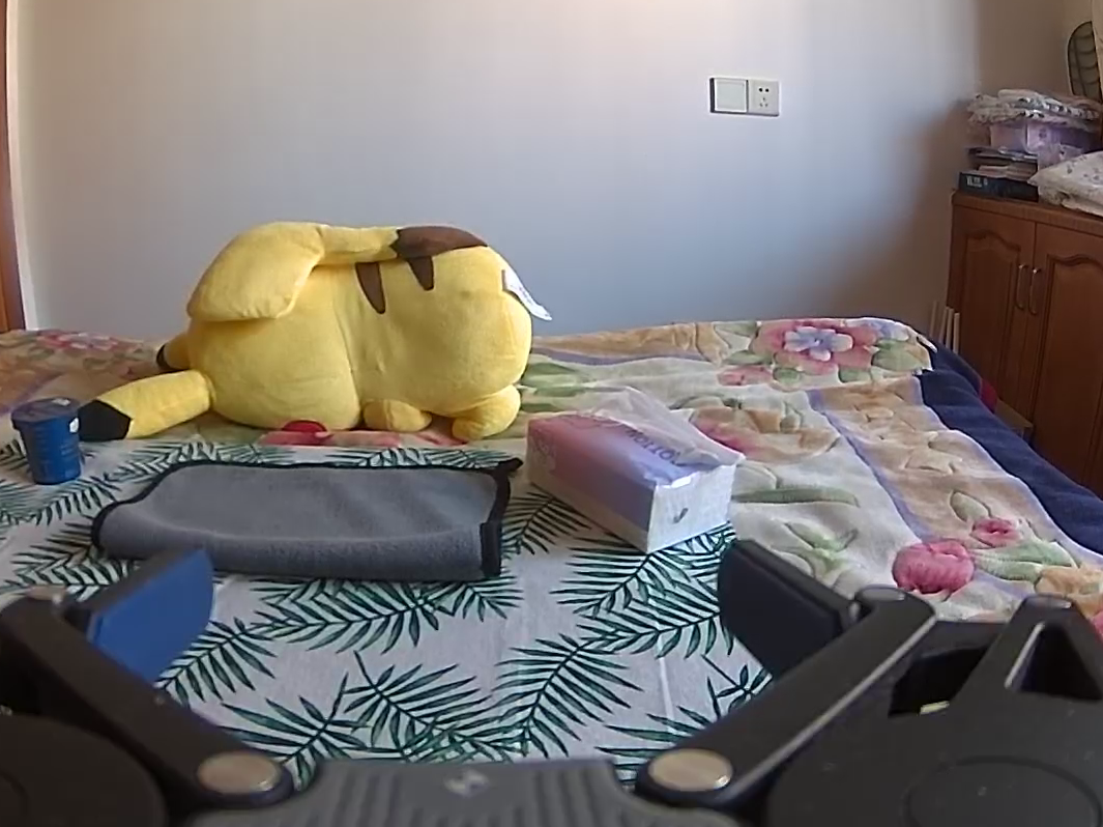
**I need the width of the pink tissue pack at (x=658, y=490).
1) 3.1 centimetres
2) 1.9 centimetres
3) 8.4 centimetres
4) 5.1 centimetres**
3

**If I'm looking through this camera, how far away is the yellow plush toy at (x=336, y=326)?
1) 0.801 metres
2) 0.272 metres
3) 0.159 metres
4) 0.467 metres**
1

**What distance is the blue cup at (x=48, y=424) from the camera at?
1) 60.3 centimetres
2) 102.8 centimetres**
1

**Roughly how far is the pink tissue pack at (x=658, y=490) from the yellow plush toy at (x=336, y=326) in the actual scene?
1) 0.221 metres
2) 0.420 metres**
2

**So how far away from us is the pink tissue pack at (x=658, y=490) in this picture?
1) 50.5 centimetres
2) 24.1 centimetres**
1

